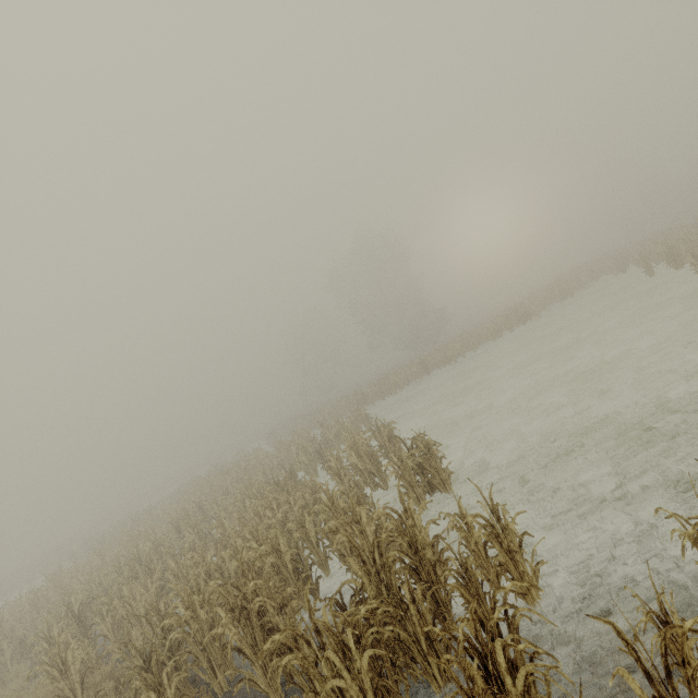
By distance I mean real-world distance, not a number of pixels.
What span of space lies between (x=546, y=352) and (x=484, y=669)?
59.3ft

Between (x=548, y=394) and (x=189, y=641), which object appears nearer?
(x=189, y=641)

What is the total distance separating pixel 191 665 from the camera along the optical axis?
241 inches

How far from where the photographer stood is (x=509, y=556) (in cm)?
486

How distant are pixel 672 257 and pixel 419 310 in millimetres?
26871

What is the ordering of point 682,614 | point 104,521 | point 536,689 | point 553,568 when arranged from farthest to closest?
point 104,521, point 553,568, point 682,614, point 536,689

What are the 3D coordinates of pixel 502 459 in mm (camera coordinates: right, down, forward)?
(4260, 3078, 9703)

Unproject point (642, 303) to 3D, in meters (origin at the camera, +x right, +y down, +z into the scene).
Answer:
(15.09, -2.32, 17.92)

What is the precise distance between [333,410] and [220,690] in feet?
92.1

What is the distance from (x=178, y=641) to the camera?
24.0 feet

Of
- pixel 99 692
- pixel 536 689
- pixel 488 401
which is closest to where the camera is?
pixel 536 689

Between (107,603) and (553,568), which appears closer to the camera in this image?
(553,568)

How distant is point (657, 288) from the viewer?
19.5 m

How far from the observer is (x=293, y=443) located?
69.4 feet

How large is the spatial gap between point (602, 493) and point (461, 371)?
19132 millimetres

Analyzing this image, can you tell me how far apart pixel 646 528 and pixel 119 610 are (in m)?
12.5

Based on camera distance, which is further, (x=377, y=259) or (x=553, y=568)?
(x=377, y=259)

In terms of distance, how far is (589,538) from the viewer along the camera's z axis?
5613 mm

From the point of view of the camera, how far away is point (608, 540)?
5.39 meters

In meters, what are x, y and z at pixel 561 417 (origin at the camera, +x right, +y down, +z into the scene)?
(6.35, 2.04, 10.45)

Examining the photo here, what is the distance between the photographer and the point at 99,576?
12.6 meters

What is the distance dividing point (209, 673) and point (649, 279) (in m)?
29.5

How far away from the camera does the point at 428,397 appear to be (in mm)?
22484
